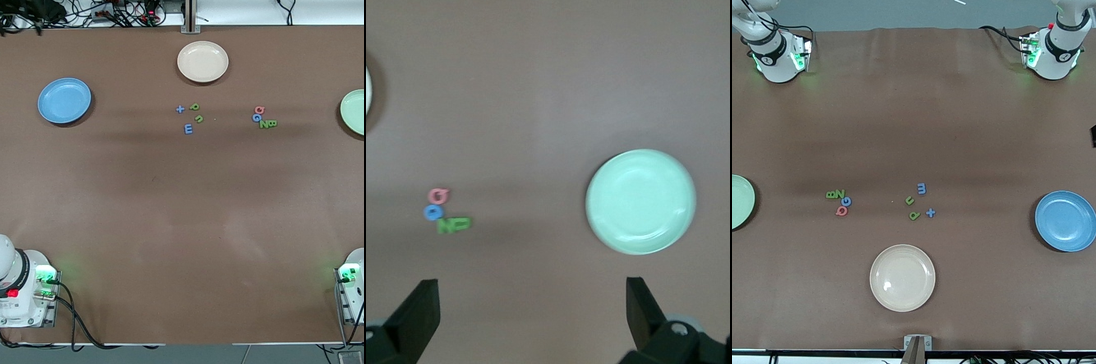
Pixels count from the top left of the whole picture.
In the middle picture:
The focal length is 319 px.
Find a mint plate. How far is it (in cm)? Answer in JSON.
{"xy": [640, 203], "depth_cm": 61.4}
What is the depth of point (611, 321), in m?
0.635
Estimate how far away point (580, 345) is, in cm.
64.0
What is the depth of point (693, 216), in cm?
59.6
